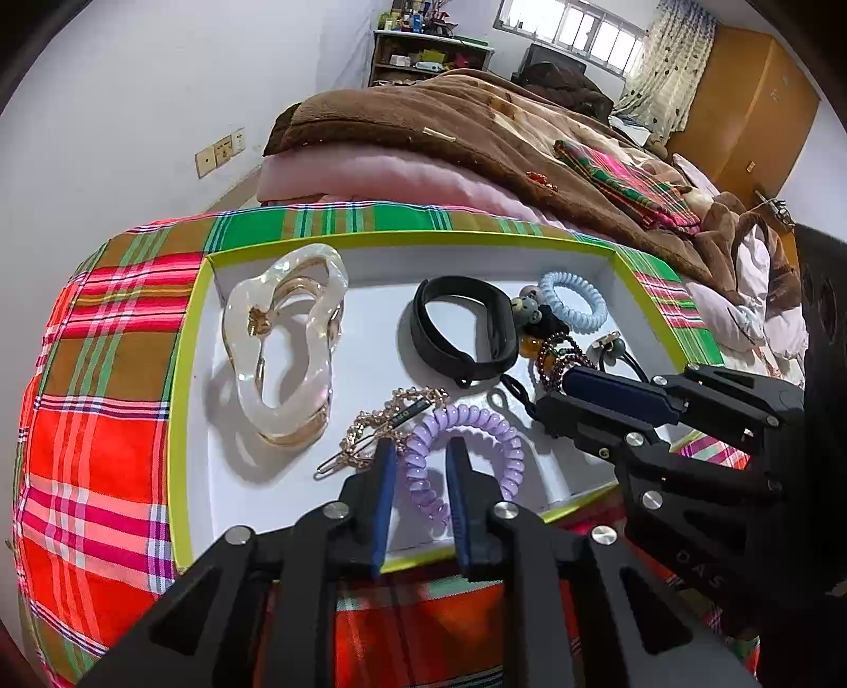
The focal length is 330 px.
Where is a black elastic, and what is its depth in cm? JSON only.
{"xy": [439, 354], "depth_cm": 14.9}
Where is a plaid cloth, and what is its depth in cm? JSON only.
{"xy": [651, 201], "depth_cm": 41.9}
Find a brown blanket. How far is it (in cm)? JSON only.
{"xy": [475, 120], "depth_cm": 41.5}
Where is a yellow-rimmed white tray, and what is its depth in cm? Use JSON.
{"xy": [227, 479], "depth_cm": 11.5}
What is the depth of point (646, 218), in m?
0.437
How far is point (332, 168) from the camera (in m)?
0.321
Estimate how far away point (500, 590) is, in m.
0.111
